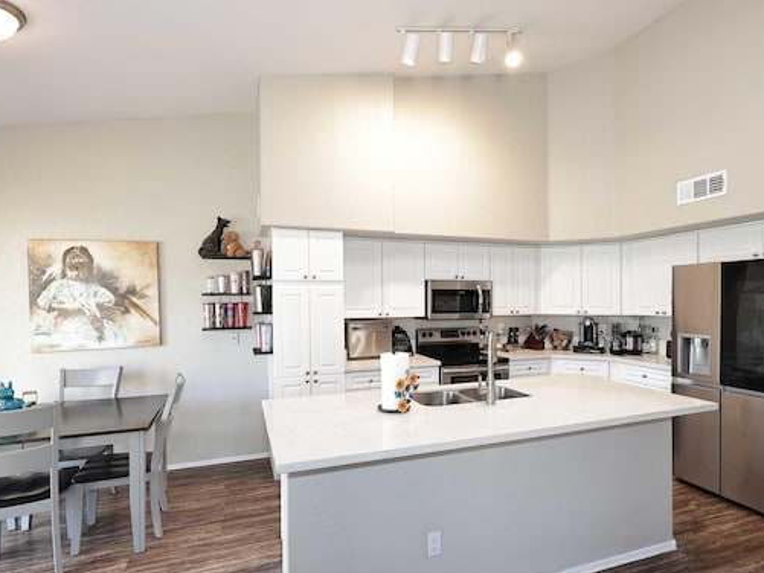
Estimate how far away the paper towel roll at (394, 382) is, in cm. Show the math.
Edge pixels: (395, 353), (394, 412)
Actual span ≈ 31.0 cm
Span in pixels = √((395 − 394)² + (412 − 353)²) = 59 px
Focal length ≈ 460 px
Distance = focal length × actual span ÷ span in pixels = 460 × 31.0 ÷ 59 = 241.7 cm
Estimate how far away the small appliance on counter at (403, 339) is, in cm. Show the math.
Edge pixels: (399, 325), (399, 352)
Actual span ≈ 28.1 cm
Span in pixels = 352 − 325 = 27 px
Distance = focal length × actual span ÷ span in pixels = 460 × 28.1 ÷ 27 = 478.7 cm
